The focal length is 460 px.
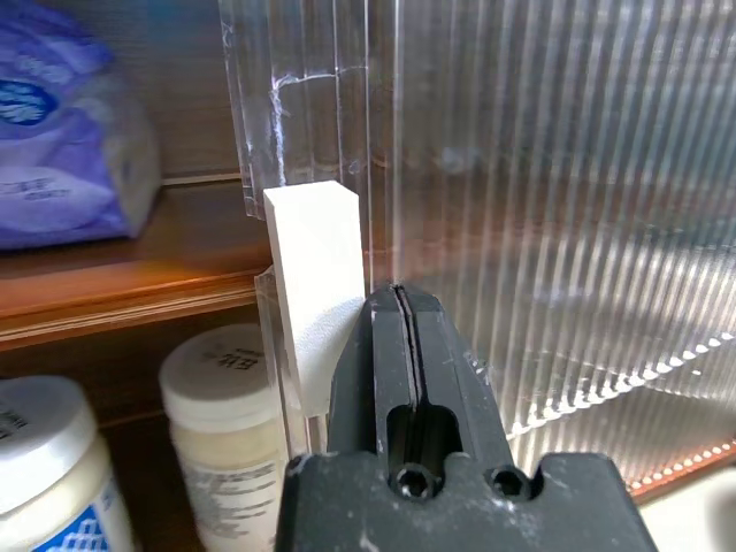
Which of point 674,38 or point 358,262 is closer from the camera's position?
point 358,262

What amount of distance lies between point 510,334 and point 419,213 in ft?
0.18

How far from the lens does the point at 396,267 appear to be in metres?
0.12

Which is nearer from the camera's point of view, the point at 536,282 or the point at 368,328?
the point at 368,328

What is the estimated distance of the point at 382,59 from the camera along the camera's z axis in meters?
0.10

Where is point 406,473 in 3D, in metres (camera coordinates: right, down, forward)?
(0.005, 0.026, 0.060)

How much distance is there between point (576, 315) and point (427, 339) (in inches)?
4.05

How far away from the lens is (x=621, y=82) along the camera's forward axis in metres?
0.14

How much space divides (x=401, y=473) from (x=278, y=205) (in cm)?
5.7

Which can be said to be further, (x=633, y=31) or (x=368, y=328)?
(x=633, y=31)

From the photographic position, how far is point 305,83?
0.11 m

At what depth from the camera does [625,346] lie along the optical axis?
0.605 feet

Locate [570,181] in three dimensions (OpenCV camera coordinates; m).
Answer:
(0.061, -0.029, 0.136)

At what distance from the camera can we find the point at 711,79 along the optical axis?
0.477ft

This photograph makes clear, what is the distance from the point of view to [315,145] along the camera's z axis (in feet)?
0.39

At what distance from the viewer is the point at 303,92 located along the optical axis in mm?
113

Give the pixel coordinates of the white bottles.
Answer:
(224, 430)

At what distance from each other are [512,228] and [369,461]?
0.09 metres
